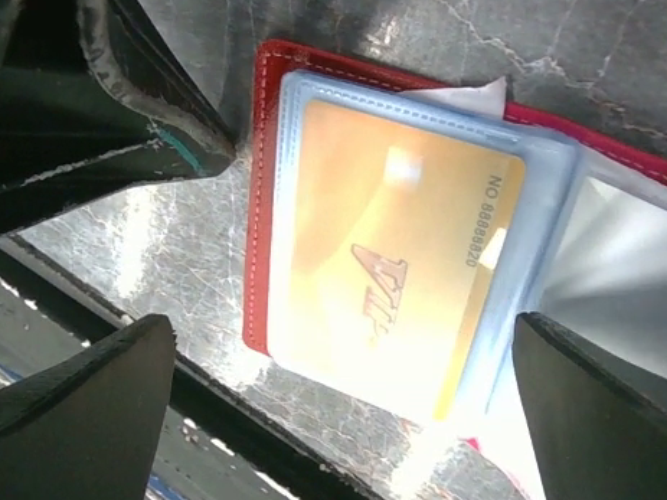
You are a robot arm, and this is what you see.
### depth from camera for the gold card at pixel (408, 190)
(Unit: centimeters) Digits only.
15.0

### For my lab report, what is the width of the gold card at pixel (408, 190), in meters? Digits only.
0.053

